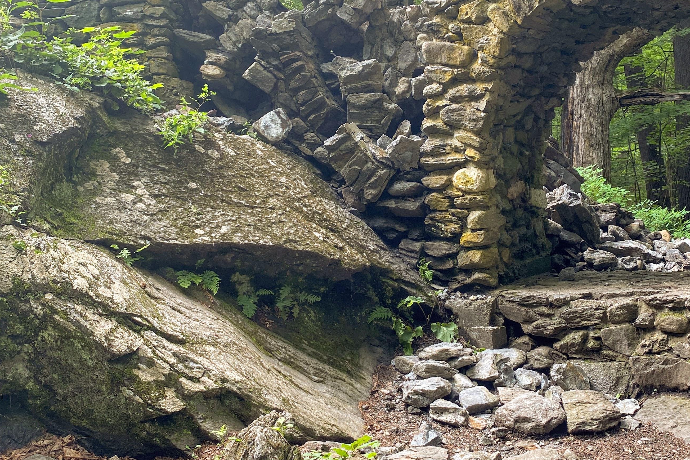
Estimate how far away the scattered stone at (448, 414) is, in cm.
438.7
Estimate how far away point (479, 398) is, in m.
4.535
